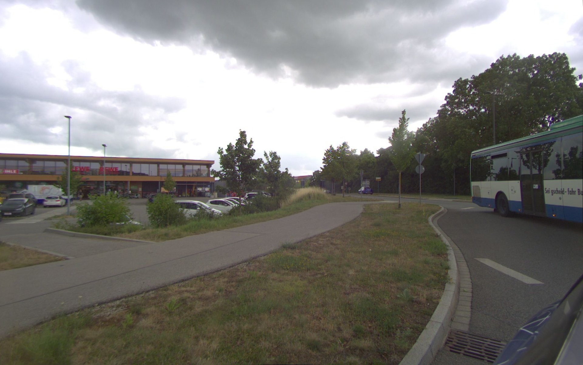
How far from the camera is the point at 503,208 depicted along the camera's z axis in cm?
1262

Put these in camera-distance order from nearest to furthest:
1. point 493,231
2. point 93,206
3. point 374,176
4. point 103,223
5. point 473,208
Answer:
point 493,231
point 103,223
point 93,206
point 473,208
point 374,176

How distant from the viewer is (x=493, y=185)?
43.8 feet

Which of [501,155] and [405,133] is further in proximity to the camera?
[405,133]

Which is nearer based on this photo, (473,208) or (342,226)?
(342,226)

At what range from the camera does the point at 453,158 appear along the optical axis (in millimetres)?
37521

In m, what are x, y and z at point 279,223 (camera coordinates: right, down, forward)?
(-0.30, 1.49, 10.56)

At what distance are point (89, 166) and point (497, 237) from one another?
7120 cm

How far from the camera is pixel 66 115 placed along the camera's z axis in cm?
2561

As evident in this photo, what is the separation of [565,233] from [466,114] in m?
38.4

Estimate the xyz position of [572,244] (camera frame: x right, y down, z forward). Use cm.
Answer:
(636, 140, 673)

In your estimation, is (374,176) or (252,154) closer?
(252,154)

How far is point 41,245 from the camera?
7.84m

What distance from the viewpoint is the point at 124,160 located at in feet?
208

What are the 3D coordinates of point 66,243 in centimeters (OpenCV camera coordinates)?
(-584, 163, 797)

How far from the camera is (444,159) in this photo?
143ft

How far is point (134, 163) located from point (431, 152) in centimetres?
6040

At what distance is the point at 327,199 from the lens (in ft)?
85.7

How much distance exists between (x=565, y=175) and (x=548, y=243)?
126 inches

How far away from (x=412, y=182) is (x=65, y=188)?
159 ft

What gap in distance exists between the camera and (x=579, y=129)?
8254 mm

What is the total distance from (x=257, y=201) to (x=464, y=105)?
31976 mm

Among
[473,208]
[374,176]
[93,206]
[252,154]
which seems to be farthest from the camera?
[374,176]
